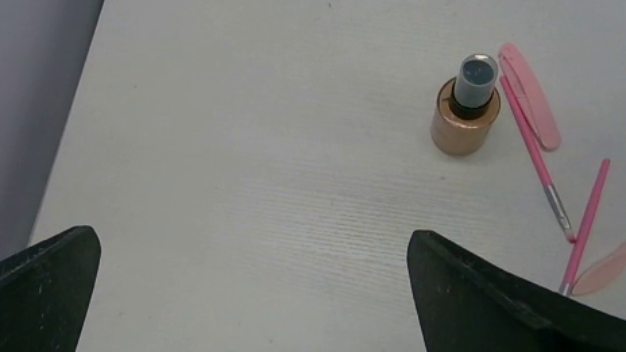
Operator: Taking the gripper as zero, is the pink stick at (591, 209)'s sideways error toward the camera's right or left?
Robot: right
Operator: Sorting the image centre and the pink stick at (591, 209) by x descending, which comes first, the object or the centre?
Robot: the object
